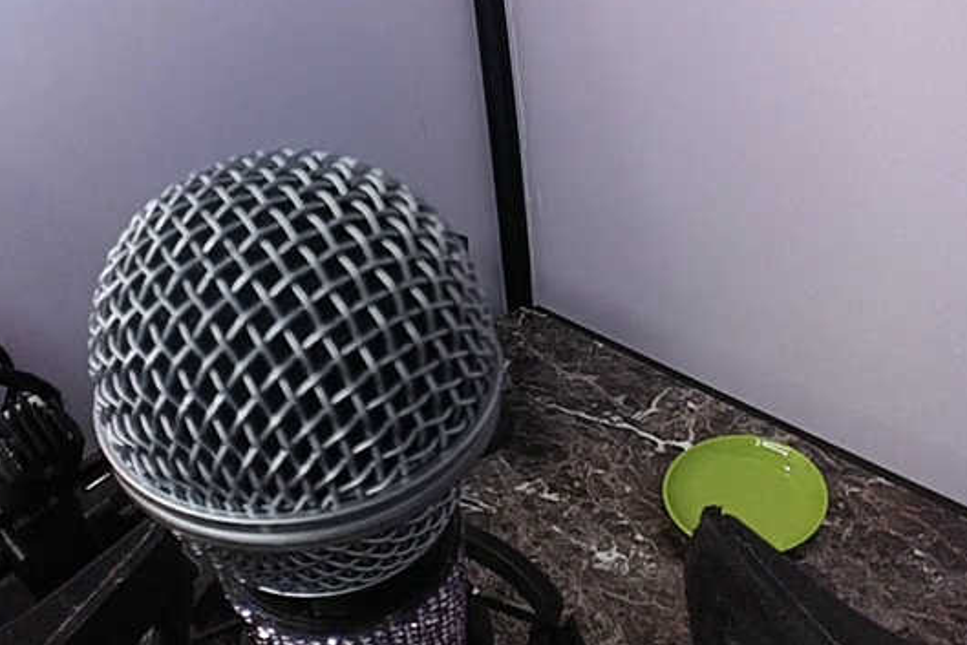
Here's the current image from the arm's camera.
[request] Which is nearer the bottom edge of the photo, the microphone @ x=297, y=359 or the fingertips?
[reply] The fingertips.
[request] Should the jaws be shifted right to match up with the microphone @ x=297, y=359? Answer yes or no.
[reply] No.
